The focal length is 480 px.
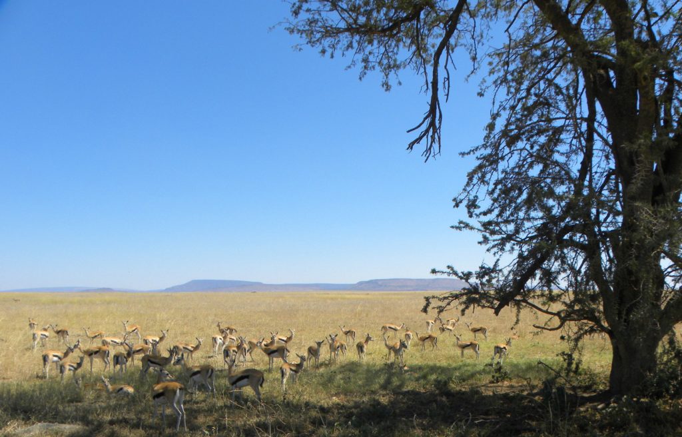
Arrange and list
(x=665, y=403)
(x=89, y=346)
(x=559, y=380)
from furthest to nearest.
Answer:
(x=89, y=346) > (x=559, y=380) > (x=665, y=403)

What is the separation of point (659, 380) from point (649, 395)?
29 centimetres

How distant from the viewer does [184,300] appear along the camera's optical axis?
2144 inches

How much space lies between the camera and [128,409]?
915cm

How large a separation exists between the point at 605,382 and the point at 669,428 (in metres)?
3.02

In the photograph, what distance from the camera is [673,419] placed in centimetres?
707

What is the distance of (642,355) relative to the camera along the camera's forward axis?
26.0 feet

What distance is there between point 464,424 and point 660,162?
507 centimetres

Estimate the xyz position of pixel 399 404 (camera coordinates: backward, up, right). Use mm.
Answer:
(-9336, -3572, 1122)

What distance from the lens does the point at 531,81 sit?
9.73 meters

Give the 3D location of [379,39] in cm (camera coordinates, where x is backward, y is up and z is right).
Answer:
(-1120, 413, 88)

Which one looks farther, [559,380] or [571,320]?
[559,380]

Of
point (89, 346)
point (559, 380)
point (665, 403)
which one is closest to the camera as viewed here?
point (665, 403)

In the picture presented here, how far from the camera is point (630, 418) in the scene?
7090mm

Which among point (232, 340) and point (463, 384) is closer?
point (463, 384)

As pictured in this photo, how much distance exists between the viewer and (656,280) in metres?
7.56

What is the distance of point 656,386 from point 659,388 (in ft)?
0.14

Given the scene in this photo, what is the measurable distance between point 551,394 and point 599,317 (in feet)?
5.09

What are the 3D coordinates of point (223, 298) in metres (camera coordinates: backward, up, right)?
(-62.94, -10.42, -15.26)

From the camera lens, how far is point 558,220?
7906 millimetres

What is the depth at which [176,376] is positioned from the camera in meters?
12.4

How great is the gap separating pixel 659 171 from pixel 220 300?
172ft

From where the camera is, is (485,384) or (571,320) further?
(485,384)
